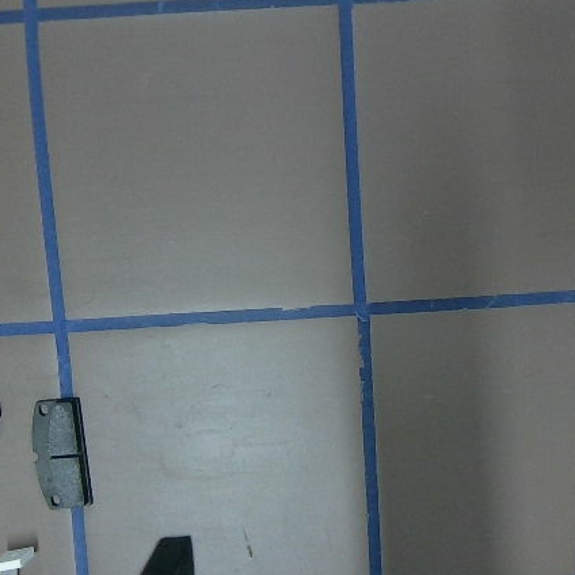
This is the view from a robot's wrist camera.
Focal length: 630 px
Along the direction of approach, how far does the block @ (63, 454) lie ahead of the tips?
About 0.328 meters.
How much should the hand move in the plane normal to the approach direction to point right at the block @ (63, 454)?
0.229 meters left / 0.086 meters down.
